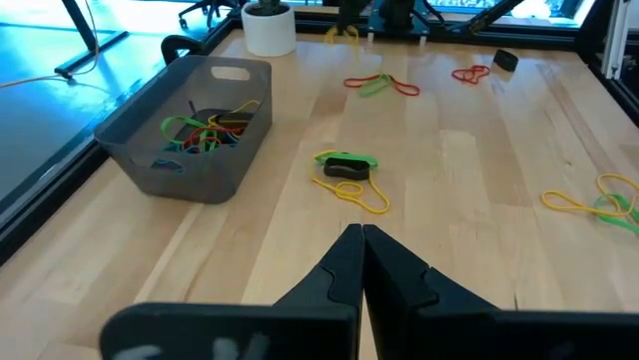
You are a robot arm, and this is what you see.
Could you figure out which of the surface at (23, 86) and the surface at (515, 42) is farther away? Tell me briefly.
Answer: the surface at (23, 86)
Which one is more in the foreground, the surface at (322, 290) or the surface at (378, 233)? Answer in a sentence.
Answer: It looks like the surface at (322, 290) is nearer.
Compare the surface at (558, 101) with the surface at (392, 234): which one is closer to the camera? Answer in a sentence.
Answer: The nearer one is the surface at (392, 234).
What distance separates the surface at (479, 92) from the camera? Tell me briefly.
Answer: Roughly 532 millimeters.
